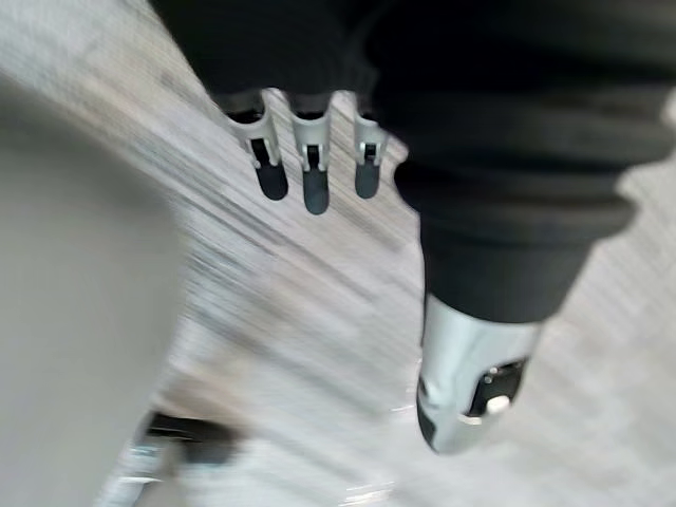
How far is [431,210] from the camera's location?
0.07m

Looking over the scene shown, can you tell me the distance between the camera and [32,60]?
438 millimetres

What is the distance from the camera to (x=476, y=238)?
6.2cm

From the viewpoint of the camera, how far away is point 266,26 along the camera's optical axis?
6.2cm

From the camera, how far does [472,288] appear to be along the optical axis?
68mm

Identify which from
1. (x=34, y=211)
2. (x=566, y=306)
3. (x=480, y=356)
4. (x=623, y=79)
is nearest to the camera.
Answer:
(x=623, y=79)

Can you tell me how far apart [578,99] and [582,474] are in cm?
115.3

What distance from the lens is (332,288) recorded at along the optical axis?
592 mm

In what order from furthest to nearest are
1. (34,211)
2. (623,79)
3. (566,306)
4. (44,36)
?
(566,306)
(44,36)
(34,211)
(623,79)

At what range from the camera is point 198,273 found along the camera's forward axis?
516 mm

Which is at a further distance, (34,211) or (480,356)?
(34,211)

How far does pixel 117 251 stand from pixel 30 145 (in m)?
0.05

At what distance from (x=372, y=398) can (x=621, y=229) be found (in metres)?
0.63

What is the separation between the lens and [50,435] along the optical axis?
0.12 meters

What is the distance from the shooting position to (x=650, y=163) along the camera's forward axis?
0.171 ft

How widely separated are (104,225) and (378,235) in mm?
519

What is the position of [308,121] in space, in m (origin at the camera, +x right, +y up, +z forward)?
(-0.017, 0.062, 0.142)

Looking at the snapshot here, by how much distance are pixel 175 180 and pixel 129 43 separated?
21.1 centimetres

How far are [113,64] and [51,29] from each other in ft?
0.29

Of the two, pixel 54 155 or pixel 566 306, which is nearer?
pixel 54 155

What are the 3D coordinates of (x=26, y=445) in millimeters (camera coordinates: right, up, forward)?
(-116, -67, 114)

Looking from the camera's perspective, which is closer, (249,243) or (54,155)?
(54,155)

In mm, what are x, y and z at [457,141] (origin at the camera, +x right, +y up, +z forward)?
(19, 21, 56)
